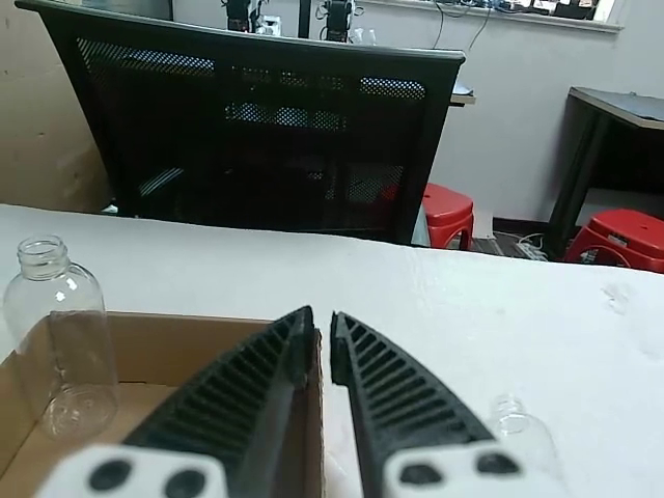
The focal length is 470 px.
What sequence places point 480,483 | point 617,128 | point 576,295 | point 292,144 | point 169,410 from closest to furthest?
point 480,483, point 169,410, point 576,295, point 292,144, point 617,128

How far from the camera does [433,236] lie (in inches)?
56.69

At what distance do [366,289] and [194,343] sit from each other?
174 mm

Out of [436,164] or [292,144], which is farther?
[436,164]

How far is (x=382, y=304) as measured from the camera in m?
0.391

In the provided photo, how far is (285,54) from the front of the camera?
449 millimetres

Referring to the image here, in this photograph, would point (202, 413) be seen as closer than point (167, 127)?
Yes

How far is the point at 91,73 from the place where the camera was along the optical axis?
53.9 centimetres

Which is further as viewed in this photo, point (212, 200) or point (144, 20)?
point (212, 200)

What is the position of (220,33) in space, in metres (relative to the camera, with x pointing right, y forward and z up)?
(-0.114, 0.442, 0.203)

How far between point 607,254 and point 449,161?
33.08 inches

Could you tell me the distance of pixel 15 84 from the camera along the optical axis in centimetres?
100.5

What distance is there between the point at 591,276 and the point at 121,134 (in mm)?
574

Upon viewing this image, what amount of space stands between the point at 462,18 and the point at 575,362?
1813 millimetres

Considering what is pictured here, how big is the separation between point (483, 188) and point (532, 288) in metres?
1.834

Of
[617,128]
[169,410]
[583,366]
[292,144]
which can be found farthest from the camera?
[617,128]

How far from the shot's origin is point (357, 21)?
1.860 metres

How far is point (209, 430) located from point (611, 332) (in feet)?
1.306

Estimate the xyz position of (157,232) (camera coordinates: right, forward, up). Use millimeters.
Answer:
(-179, 455, 16)

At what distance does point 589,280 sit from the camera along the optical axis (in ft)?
1.527

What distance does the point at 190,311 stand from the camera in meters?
0.358

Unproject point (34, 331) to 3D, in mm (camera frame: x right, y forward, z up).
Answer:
(-138, 210, -37)

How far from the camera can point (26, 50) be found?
3.379 feet
